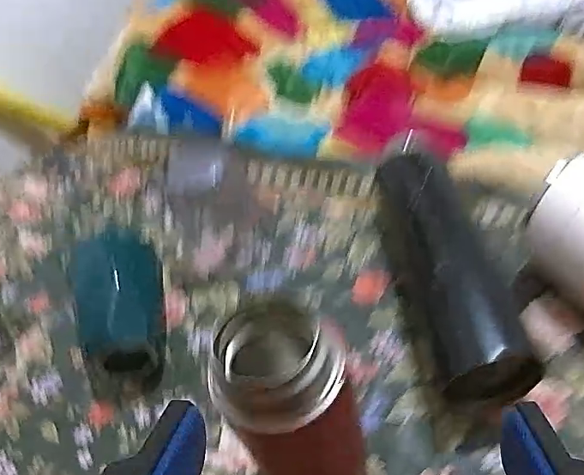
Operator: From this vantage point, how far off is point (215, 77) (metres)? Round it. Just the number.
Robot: 0.72
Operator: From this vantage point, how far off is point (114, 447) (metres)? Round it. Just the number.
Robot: 0.31
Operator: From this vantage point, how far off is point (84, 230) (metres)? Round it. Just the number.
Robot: 0.50
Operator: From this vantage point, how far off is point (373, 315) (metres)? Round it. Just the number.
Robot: 0.34
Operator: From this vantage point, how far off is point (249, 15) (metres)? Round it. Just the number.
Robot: 0.83
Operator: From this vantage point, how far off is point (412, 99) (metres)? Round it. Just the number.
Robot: 0.67
